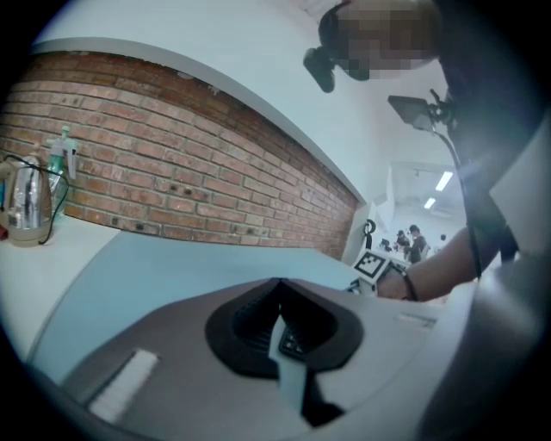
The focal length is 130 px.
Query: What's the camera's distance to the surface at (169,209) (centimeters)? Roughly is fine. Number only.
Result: 43
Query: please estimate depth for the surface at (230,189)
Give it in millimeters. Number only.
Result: 565
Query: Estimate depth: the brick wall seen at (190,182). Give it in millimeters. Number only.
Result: 458
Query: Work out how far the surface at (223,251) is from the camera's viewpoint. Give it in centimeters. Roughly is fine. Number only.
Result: 53
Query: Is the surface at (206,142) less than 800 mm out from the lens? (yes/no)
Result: Yes.
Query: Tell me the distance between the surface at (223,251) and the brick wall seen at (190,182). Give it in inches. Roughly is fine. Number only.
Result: 13
